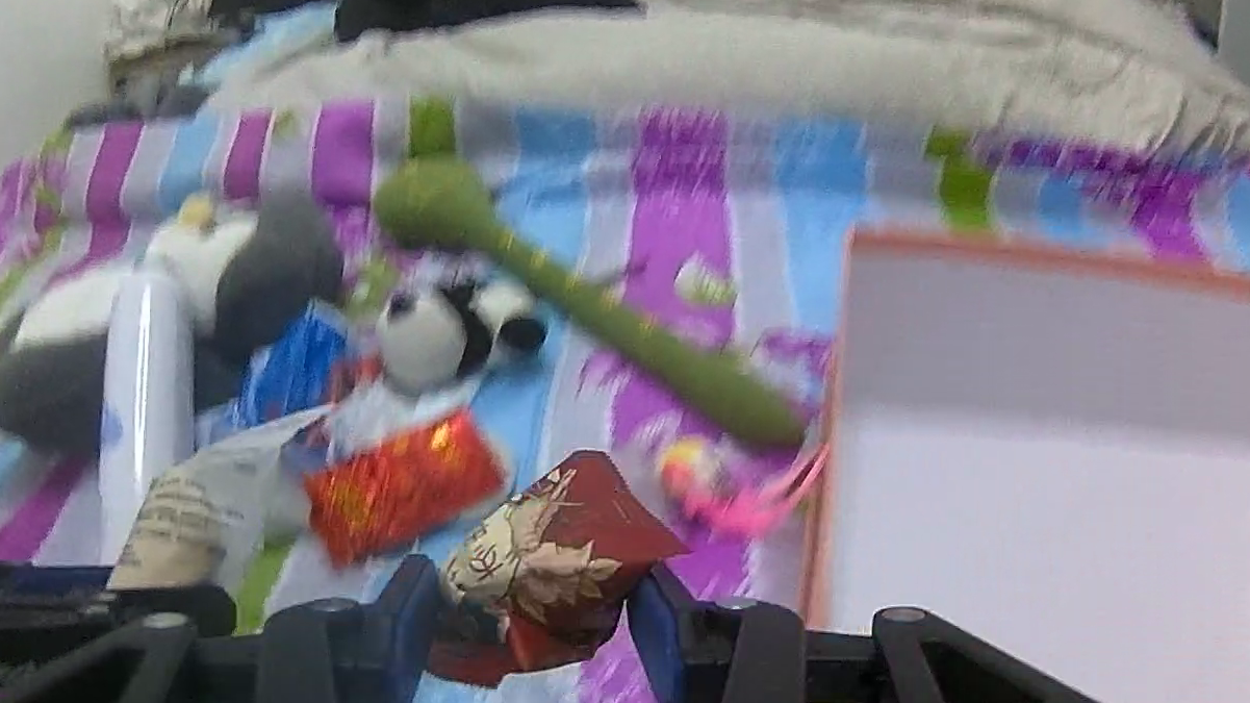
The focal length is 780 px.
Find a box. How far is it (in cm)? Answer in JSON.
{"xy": [1089, 459], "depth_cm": 35.6}
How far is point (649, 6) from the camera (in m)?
0.909
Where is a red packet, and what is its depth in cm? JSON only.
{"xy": [412, 482], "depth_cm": 40.6}
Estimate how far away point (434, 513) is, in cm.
40.4
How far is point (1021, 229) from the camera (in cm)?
52.1
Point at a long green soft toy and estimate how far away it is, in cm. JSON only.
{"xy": [436, 201], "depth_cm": 62.4}
